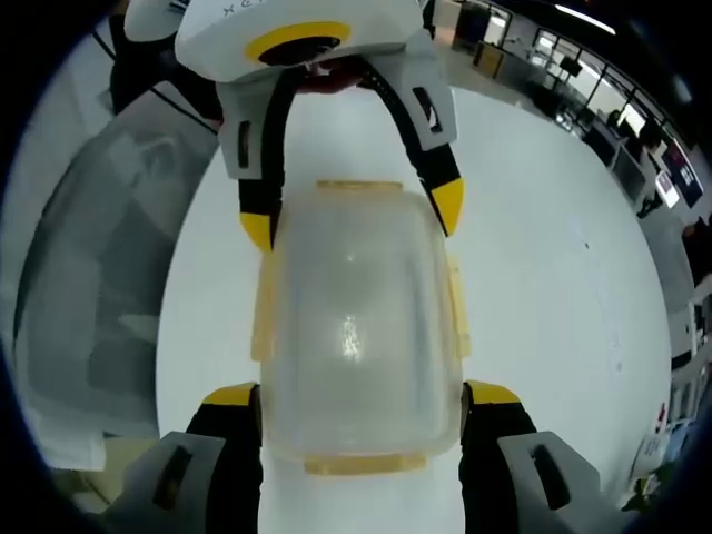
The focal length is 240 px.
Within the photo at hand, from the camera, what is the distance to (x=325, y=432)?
0.384ft

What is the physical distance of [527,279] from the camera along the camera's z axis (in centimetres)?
21.5

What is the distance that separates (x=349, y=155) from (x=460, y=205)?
198 millimetres

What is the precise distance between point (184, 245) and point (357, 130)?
0.281 m

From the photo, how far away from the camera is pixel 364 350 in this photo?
0.464 ft

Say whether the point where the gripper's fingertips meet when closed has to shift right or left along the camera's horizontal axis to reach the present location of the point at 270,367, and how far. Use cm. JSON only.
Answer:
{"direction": "left", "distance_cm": 6.6}

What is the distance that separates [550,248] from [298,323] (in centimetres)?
31.3

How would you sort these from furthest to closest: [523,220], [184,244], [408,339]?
[523,220], [184,244], [408,339]

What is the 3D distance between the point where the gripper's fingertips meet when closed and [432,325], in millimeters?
47

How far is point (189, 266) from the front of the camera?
0.204 m

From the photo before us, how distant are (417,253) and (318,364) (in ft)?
0.334

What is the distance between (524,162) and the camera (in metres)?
0.313

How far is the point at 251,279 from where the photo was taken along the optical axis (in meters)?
0.202

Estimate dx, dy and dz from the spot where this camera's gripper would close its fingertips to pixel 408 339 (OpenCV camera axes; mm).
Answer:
(21, -13, 18)

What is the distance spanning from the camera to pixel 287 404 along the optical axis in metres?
0.123

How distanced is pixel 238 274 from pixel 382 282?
13.8cm

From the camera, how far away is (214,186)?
251 mm

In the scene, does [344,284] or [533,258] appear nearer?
[344,284]

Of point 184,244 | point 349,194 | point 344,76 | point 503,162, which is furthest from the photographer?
point 503,162

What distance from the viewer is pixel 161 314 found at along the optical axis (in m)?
0.182

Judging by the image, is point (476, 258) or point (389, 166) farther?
point (389, 166)

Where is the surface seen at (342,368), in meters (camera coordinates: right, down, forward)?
(-0.011, 0.058, 0.136)

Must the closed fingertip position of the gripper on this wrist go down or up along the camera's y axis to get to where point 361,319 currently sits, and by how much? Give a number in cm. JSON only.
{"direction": "up", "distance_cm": 2.6}

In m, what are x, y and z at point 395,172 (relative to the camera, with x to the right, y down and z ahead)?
(0.044, -0.122, 0.265)

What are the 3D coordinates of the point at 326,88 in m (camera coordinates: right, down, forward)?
(-0.020, -0.113, 0.110)

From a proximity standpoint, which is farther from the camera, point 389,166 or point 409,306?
point 389,166

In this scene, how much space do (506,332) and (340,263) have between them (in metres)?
0.171
